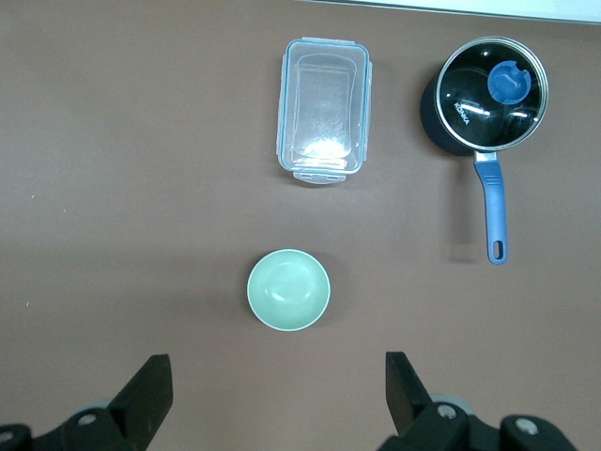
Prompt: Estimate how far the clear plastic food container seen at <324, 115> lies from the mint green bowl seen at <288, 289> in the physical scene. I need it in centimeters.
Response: 30.1 centimetres

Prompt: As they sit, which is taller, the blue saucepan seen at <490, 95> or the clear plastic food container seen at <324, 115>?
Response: the blue saucepan

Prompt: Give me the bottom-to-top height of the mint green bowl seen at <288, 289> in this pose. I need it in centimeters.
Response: 3.6 centimetres

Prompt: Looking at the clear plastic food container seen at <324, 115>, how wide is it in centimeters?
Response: 14.6 centimetres

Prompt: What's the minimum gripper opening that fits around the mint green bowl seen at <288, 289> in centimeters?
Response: 13.5 centimetres

